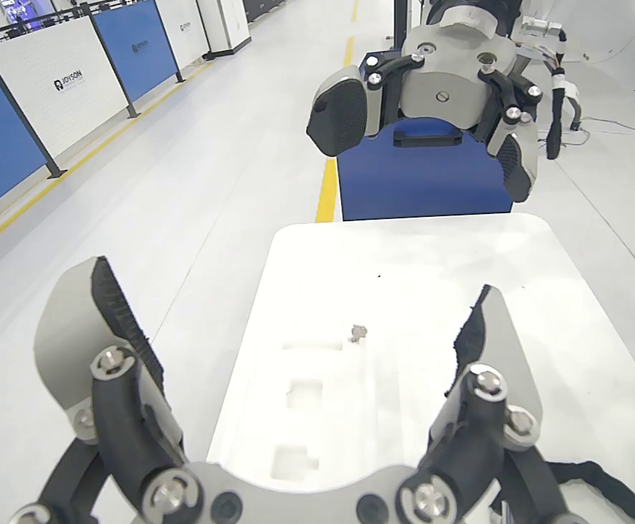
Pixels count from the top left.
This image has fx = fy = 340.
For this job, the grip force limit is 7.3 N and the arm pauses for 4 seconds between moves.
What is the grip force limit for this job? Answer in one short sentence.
The grip force limit is 7.3 N.
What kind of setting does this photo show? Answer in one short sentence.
It shows a bright indoor industrial or lab space with a pale floor.
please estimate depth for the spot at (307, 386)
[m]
0.49
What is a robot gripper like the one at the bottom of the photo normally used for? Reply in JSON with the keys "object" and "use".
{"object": "robot gripper", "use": "grasping and holding objects"}
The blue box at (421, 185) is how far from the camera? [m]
0.82
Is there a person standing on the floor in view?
No, nobody is there.
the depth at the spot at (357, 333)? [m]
0.54
